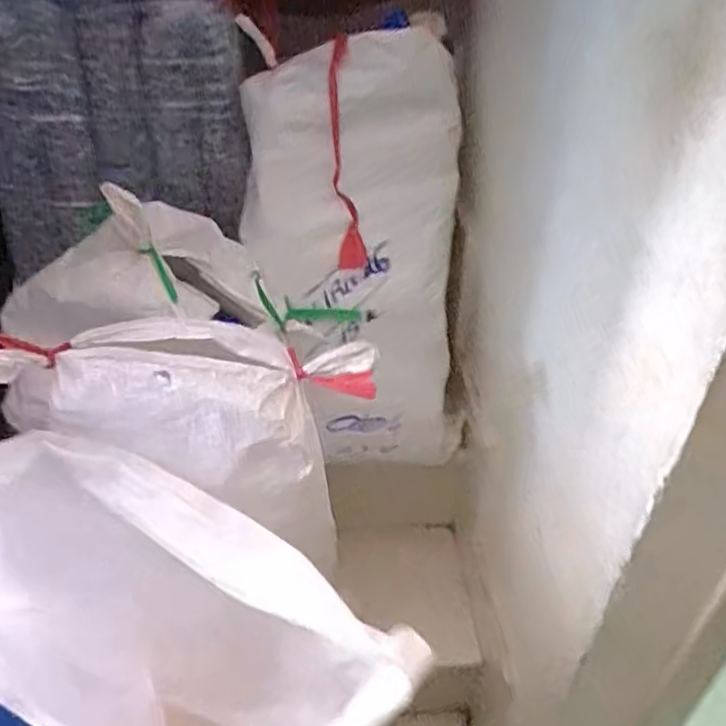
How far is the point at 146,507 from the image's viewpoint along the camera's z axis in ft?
2.017

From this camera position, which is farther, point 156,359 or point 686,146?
point 156,359

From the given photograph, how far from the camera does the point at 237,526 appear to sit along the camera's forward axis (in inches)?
24.08

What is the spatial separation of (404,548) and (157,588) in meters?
0.620

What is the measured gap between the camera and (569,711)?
0.734 m

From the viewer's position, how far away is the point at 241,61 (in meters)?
1.008

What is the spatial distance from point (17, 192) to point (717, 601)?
1.079 meters

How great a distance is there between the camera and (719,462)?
1.580 feet

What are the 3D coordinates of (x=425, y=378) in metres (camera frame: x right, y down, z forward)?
(0.085, 0.022, 0.926)

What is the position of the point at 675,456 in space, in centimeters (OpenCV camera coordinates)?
(22.0, 6.6, 47.6)

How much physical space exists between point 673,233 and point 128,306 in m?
0.531

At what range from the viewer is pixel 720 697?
153.3 cm

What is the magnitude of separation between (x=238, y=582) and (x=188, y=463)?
11.5 centimetres

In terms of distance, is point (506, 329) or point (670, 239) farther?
point (506, 329)

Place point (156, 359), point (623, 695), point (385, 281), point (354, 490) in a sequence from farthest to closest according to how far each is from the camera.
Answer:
point (354, 490)
point (385, 281)
point (623, 695)
point (156, 359)

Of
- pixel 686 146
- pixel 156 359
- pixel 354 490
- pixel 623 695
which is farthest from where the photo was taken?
pixel 354 490

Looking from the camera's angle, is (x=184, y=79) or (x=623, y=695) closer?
(x=623, y=695)

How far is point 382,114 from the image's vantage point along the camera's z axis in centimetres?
91.1

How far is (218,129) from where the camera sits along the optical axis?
1.017 meters

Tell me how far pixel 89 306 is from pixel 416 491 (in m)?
0.606

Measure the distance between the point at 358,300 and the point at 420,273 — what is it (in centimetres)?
9.0

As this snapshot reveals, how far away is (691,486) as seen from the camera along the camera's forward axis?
497mm

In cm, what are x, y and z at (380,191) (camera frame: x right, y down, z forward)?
(2.3, -22.8, 89.7)
